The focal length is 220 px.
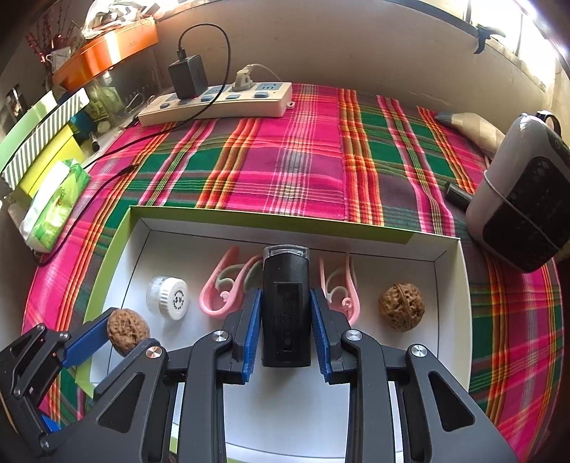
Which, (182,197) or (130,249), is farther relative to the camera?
(182,197)

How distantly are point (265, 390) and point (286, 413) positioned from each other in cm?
1.9

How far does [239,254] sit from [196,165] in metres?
0.121

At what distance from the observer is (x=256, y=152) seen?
0.688 feet

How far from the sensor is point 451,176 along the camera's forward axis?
0.192m

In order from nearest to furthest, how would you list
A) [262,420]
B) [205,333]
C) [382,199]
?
[262,420], [205,333], [382,199]

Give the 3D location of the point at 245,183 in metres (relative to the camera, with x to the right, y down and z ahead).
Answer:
(-0.033, -0.049, 0.189)

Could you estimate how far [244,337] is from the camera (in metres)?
0.077

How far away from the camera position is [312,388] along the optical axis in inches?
4.22

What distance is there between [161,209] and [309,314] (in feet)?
0.393

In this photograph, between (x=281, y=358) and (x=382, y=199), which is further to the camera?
(x=382, y=199)

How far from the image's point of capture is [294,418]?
97mm

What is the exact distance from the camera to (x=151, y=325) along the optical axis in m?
0.128

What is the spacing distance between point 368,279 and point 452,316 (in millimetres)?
66

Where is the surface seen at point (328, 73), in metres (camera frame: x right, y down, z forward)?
(0.087, -0.322, 0.333)

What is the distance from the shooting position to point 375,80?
1.041ft

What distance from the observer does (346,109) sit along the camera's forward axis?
26.2 centimetres
